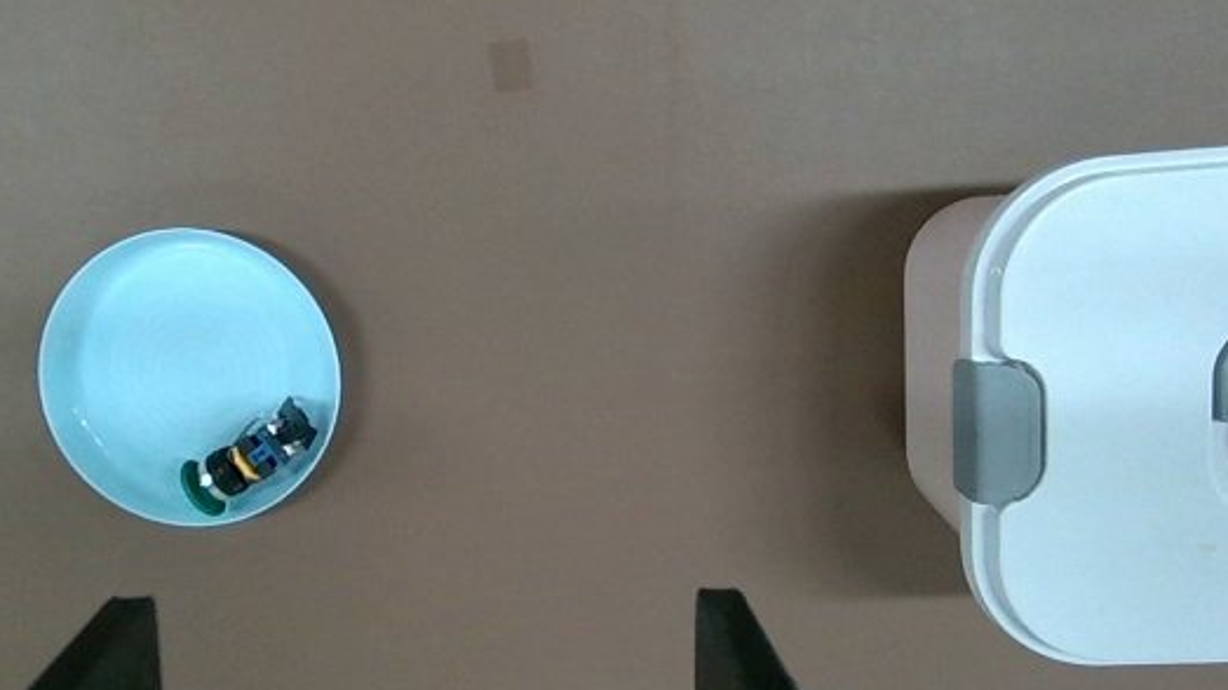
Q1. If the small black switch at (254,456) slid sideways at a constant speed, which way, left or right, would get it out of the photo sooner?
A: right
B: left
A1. B: left

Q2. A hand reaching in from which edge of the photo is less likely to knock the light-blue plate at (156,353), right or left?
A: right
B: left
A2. A: right

